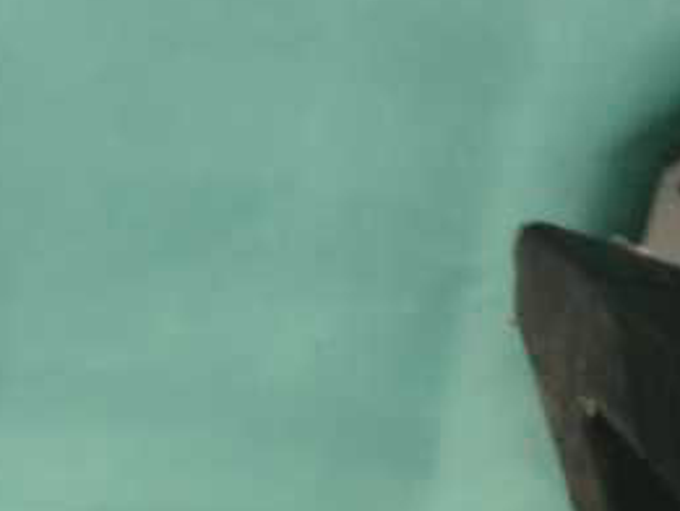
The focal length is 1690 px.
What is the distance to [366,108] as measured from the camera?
39.7cm

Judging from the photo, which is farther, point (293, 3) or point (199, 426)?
point (199, 426)

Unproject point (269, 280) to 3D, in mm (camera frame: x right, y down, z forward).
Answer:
(-17, 6, 417)

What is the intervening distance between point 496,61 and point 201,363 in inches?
4.21

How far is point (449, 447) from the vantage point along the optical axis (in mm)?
439

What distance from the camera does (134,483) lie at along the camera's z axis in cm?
44.3

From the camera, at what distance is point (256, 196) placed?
16.02 inches

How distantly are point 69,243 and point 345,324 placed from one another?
71 mm

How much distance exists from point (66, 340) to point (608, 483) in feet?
0.97

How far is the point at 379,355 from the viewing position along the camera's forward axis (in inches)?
16.80

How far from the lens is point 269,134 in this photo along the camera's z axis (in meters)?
0.40

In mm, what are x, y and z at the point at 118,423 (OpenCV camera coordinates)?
(-57, 43, 435)

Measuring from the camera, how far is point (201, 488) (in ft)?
1.46

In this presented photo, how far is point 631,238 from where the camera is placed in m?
0.41

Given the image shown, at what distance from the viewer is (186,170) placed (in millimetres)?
403

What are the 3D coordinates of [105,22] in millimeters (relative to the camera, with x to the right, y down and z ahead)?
(-54, -54, 387)

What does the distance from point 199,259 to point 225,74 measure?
1.92 inches

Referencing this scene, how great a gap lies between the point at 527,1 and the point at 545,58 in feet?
0.05

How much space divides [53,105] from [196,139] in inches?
1.37
